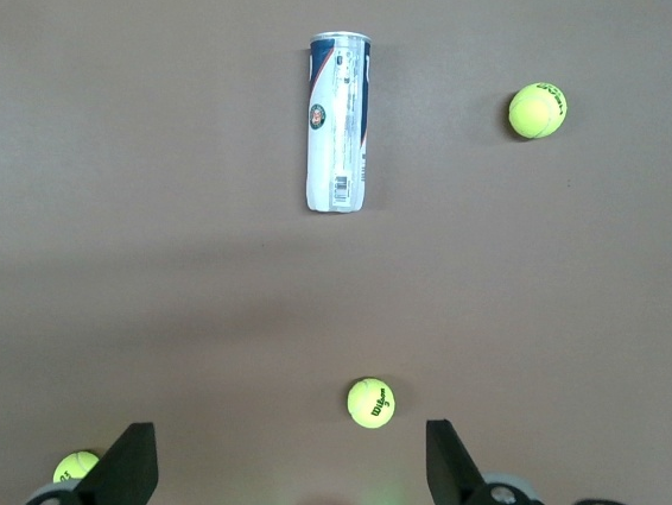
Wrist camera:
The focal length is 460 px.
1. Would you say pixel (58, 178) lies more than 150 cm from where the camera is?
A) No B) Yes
A)
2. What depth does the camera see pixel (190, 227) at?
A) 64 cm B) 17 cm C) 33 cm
A)
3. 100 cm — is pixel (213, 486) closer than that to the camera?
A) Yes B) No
A)
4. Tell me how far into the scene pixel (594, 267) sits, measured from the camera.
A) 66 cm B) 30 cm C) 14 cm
A)
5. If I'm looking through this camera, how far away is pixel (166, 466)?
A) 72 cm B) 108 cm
A)
